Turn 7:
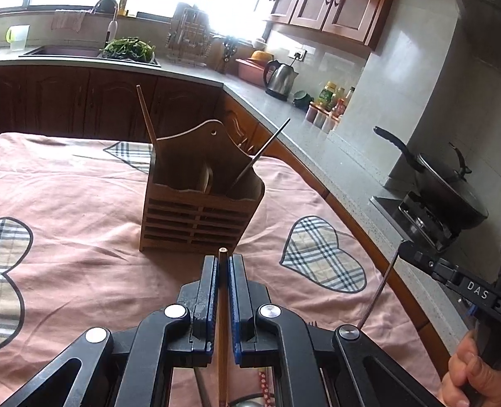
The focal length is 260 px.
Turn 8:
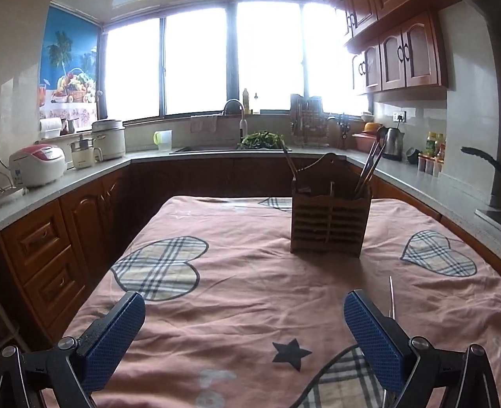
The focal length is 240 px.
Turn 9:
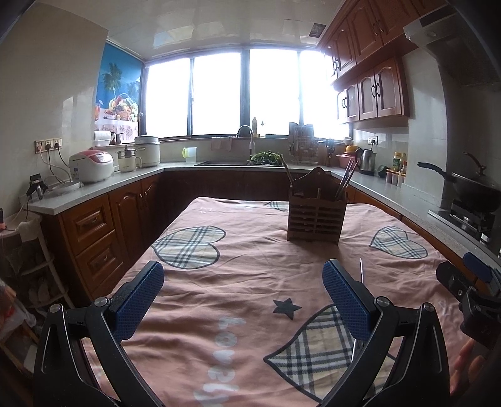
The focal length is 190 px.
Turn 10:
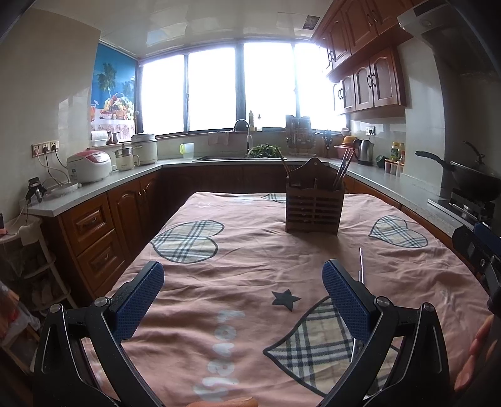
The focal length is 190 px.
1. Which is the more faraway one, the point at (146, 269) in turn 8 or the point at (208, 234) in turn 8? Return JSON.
{"result": "point at (208, 234) in turn 8"}
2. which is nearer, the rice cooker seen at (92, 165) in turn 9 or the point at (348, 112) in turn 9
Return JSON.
{"result": "rice cooker seen at (92, 165) in turn 9"}
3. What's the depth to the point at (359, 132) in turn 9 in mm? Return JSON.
{"result_mm": 1800}
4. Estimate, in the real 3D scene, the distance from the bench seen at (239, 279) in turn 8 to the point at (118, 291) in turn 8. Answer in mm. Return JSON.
{"result_mm": 192}
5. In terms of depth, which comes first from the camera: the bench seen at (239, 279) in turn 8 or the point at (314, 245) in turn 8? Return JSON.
{"result": "bench seen at (239, 279) in turn 8"}
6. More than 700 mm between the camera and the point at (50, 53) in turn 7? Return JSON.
{"result": true}
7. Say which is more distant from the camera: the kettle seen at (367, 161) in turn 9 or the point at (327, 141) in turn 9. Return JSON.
{"result": "point at (327, 141) in turn 9"}
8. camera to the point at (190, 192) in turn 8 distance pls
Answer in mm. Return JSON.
{"result_mm": 1565}
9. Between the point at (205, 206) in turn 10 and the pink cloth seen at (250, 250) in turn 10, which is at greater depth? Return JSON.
{"result": "point at (205, 206) in turn 10"}
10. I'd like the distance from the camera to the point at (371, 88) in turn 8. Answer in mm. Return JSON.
{"result_mm": 1477}
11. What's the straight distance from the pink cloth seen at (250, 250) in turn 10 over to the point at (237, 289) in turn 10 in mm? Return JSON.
{"result_mm": 122}
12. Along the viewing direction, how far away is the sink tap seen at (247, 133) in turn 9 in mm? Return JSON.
{"result_mm": 1964}
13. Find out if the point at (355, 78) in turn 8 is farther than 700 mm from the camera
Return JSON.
{"result": true}
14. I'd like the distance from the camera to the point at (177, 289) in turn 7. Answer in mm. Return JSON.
{"result_mm": 314}
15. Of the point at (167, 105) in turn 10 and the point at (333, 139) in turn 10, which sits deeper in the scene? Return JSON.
{"result": "point at (167, 105) in turn 10"}
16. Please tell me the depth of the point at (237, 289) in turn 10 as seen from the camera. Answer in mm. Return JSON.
{"result_mm": 288}
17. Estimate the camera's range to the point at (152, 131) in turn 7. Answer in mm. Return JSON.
{"result_mm": 284}
